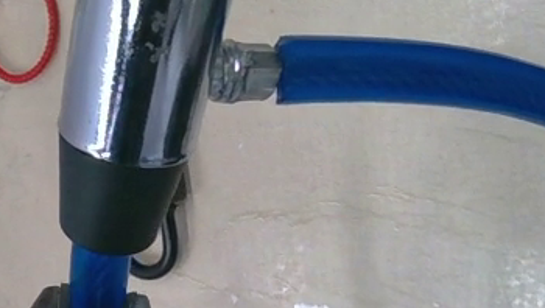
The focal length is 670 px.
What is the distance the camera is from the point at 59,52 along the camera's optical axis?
382 mm

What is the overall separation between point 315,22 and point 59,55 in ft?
0.509

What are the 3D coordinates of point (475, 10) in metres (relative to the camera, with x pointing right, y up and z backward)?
(0.079, 0.058, -0.296)

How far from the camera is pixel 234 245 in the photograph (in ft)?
1.135

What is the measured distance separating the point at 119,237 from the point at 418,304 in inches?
8.77

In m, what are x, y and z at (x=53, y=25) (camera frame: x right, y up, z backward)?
(-0.127, 0.076, -0.379)

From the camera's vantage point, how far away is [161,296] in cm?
36.5

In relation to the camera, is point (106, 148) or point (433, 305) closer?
point (106, 148)

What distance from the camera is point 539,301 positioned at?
0.293 metres

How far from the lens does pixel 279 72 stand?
113 mm

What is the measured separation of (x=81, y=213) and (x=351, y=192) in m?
0.219

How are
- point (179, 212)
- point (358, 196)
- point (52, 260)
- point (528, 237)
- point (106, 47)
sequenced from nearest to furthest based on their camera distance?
point (106, 47) → point (528, 237) → point (358, 196) → point (179, 212) → point (52, 260)

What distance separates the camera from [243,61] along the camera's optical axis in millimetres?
110

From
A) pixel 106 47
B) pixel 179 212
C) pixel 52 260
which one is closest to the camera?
pixel 106 47

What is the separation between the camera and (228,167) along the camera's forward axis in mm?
345

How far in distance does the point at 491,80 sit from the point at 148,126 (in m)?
0.069

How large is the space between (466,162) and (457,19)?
5.9cm

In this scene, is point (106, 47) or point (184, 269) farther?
point (184, 269)

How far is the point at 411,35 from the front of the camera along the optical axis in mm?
306

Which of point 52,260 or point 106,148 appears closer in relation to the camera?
point 106,148

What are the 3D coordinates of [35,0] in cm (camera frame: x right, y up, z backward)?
(-14.2, 9.2, -38.7)

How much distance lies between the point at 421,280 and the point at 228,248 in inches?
3.74

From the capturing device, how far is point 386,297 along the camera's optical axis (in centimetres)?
31.8
